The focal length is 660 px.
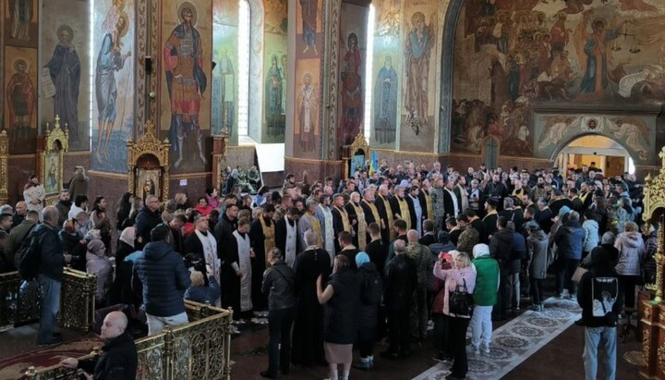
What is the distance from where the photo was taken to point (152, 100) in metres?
16.5

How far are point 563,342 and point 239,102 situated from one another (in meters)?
21.9

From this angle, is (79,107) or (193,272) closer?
(193,272)

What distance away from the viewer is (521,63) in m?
28.3

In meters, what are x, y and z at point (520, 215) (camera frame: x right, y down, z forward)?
(3.85, 0.53, 13.45)

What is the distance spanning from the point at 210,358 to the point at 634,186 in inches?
685

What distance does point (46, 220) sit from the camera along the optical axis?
8.62 meters

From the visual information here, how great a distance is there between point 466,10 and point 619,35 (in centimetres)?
669

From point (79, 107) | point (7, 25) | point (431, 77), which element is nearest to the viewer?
point (7, 25)

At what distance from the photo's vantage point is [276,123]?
101 feet

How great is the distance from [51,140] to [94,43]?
12.7 ft

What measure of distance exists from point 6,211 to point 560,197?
480 inches

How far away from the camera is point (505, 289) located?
38.2 feet

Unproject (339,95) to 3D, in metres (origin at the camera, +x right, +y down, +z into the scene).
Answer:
(0.24, -3.33, 23.17)

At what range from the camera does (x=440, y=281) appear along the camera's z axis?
945 centimetres

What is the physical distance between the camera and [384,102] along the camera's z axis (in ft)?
103

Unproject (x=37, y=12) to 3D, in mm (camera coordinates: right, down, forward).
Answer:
(-8354, -5020, 18578)

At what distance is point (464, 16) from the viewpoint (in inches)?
1167

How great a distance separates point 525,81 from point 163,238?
23749 mm

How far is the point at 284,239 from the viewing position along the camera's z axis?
1180 cm

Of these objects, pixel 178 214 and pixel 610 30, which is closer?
pixel 178 214

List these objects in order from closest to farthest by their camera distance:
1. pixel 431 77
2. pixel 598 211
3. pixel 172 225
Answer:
pixel 172 225 < pixel 598 211 < pixel 431 77

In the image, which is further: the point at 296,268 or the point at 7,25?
the point at 7,25
